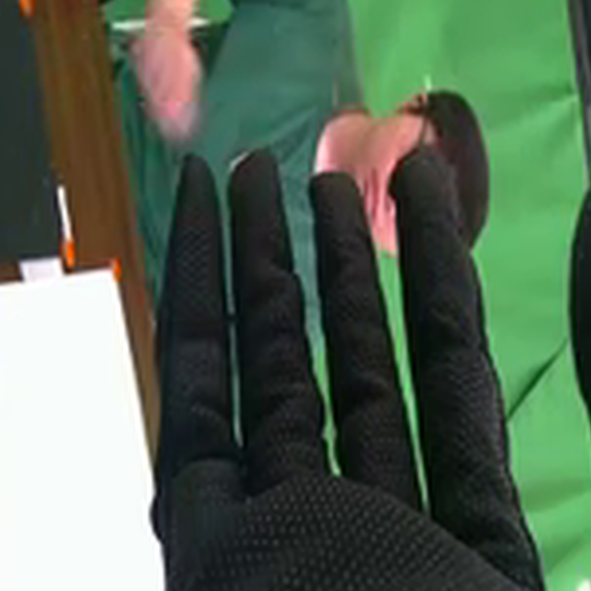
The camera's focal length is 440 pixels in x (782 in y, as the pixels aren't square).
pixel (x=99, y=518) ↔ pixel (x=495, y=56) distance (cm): 134.6
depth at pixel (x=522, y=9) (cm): 131.6
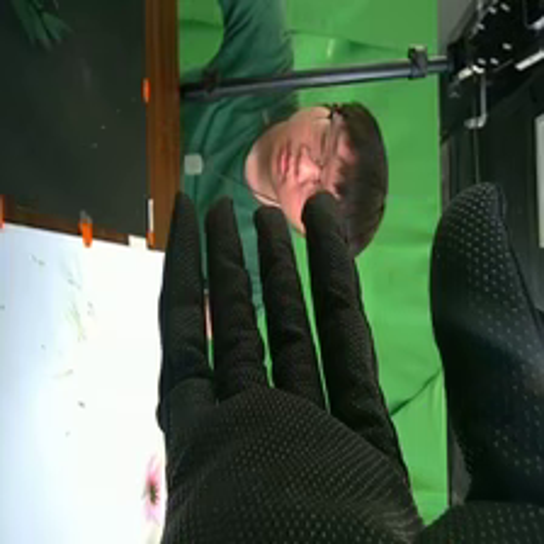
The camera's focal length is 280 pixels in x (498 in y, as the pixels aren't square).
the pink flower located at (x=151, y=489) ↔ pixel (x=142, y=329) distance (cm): 11.7
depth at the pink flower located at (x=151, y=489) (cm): 35.0
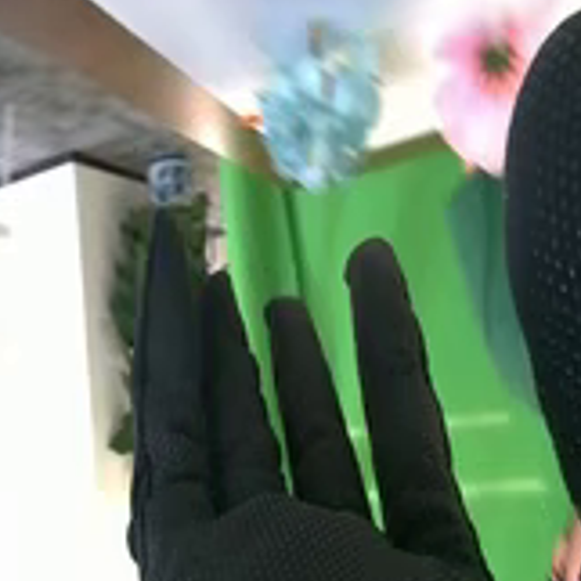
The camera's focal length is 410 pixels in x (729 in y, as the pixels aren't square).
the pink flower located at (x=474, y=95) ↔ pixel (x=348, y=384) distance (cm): 109.7
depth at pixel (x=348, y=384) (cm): 124.1
